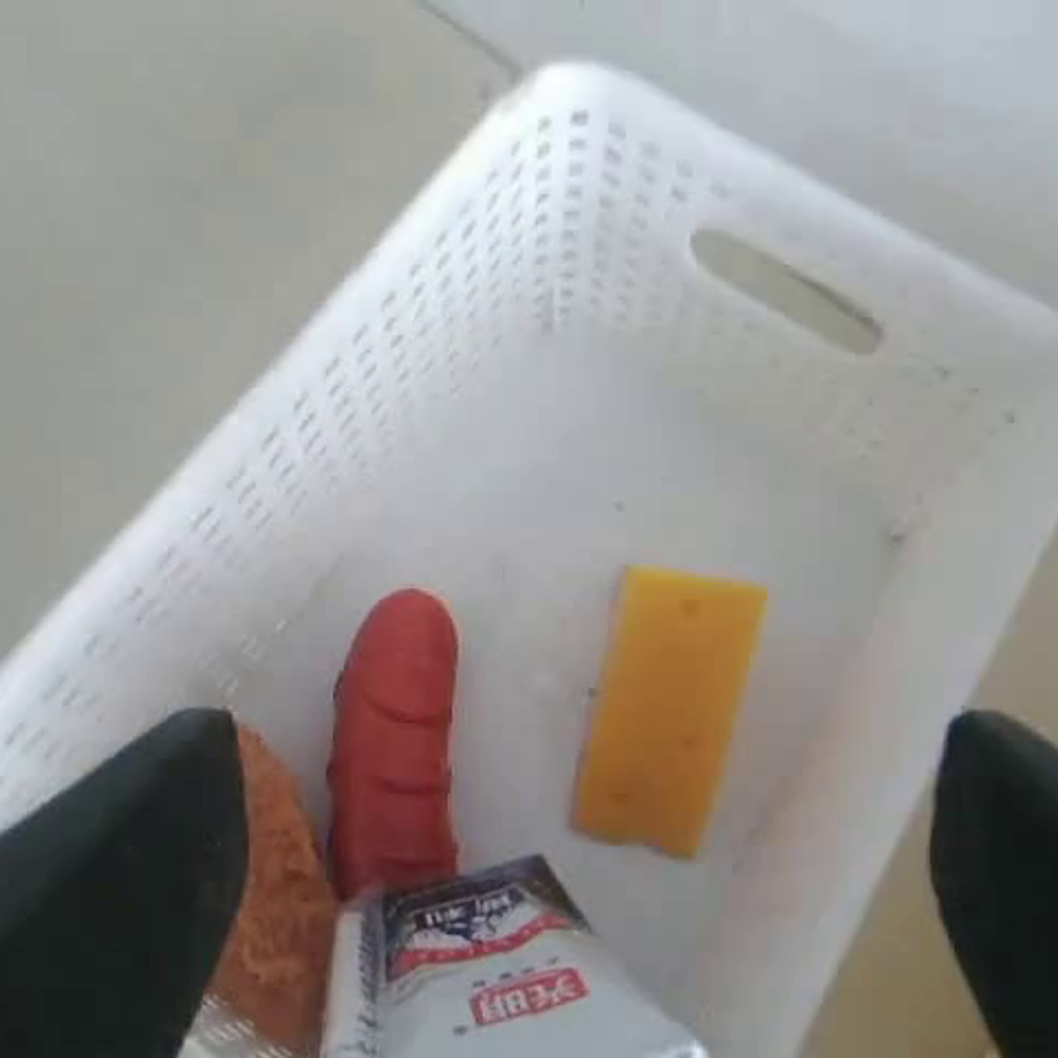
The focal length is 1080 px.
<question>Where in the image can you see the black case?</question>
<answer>Not visible</answer>
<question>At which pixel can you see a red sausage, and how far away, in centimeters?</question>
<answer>x=395, y=739, 24.6 centimetres</answer>
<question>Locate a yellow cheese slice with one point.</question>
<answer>x=668, y=706</answer>
